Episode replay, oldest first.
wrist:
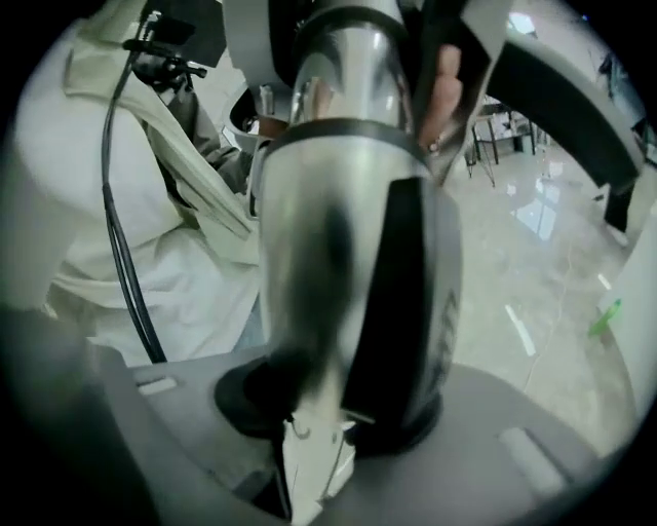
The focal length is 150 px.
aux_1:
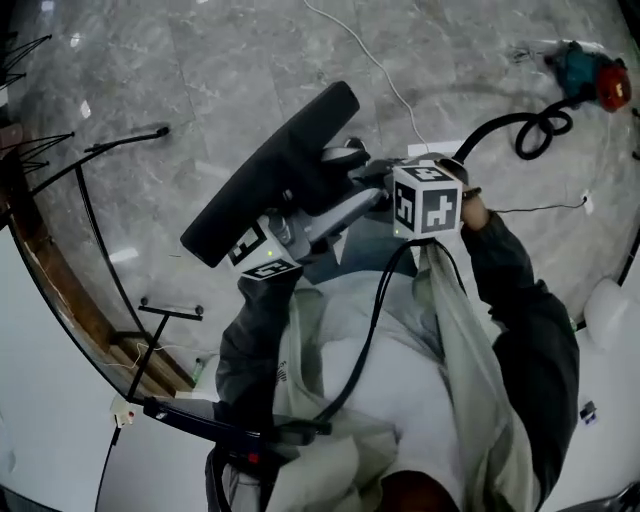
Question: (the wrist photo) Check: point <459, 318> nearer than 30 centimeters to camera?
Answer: No

